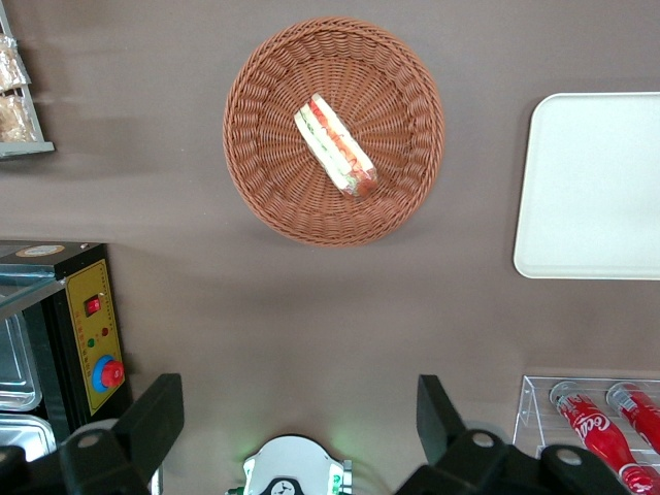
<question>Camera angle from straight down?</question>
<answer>Approx. 17°.</answer>
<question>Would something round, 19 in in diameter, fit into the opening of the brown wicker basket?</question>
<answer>No.</answer>
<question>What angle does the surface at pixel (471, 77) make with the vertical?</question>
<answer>Approx. 90°.</answer>
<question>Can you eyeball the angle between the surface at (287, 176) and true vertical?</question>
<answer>Approx. 88°.</answer>
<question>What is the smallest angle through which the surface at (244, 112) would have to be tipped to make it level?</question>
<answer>Approx. 56°.</answer>
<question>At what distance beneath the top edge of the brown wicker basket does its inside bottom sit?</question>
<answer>Approx. 2 in.</answer>
